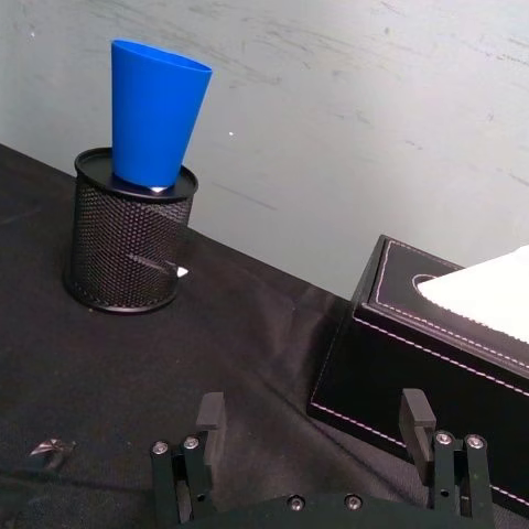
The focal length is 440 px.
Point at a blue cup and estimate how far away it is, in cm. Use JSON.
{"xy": [161, 85], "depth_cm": 25.4}
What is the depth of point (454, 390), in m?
0.250
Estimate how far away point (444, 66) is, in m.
0.558
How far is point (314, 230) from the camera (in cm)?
71.0
